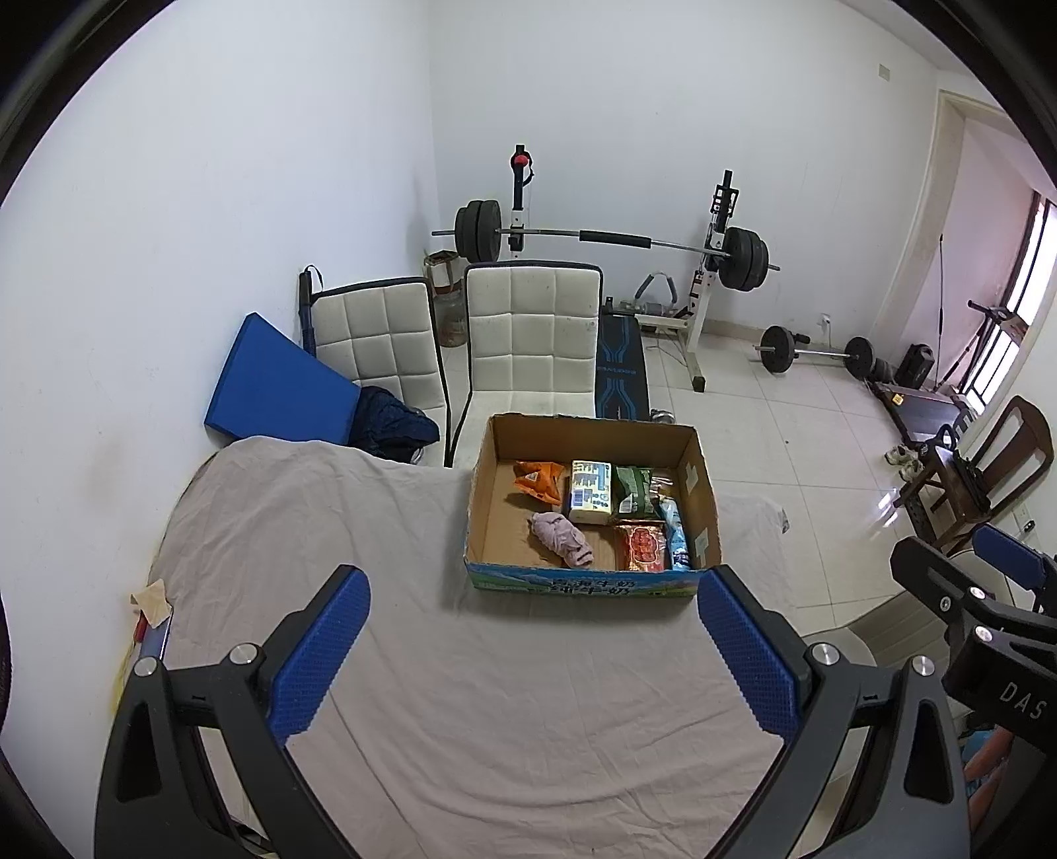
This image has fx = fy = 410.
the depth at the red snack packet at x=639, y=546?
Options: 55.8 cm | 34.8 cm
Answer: 55.8 cm
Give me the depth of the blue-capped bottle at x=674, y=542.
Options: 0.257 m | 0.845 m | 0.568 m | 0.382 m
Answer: 0.568 m
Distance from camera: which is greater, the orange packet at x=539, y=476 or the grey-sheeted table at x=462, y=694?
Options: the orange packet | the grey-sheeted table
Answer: the orange packet
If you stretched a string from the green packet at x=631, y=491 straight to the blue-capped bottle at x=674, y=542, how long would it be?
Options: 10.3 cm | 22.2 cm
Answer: 10.3 cm
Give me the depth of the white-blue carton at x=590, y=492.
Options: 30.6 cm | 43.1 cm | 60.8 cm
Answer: 60.8 cm
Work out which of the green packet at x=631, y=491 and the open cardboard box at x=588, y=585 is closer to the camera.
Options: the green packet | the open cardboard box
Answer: the open cardboard box
